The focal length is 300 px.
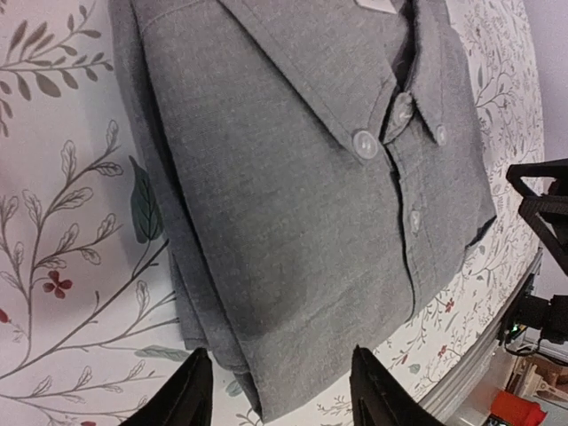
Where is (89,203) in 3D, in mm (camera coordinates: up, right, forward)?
(2, -75, 102)

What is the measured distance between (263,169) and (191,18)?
0.185 ft

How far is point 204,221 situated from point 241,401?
0.122m

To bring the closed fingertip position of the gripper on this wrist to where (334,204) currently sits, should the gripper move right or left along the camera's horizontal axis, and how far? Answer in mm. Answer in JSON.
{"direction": "right", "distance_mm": 21}

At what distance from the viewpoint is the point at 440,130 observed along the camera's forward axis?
154mm

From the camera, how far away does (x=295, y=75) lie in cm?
9.9

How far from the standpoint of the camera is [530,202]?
0.173 metres

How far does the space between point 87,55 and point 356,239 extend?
137 millimetres

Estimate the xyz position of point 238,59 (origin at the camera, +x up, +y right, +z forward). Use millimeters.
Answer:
(49, -14, 91)

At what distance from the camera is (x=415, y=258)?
0.153 m

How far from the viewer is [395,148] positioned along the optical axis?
0.138 m

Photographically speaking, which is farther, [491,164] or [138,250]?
[491,164]

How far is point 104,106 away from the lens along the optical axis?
100mm

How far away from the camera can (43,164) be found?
0.091 m

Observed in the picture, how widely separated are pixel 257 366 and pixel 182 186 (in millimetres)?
76

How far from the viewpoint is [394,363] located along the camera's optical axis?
228 millimetres

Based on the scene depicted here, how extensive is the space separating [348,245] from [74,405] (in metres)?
0.154

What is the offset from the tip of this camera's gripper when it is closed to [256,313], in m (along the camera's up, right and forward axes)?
(0.014, -0.009, 0.011)

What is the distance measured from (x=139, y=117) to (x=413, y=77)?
0.399ft

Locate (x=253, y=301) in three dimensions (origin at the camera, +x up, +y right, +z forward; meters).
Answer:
(-0.033, -0.010, 0.103)

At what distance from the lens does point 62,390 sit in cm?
9.9

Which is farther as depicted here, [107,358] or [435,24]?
[435,24]

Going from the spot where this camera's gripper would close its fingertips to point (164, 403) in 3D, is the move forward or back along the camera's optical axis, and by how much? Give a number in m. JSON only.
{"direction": "back", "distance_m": 0.034}

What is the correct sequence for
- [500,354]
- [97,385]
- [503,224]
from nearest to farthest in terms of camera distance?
1. [97,385]
2. [503,224]
3. [500,354]

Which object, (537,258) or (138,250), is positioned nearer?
(138,250)

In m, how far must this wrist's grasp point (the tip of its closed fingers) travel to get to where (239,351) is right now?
0.030

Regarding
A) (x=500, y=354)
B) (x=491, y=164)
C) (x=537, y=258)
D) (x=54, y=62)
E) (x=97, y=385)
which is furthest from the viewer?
(x=537, y=258)
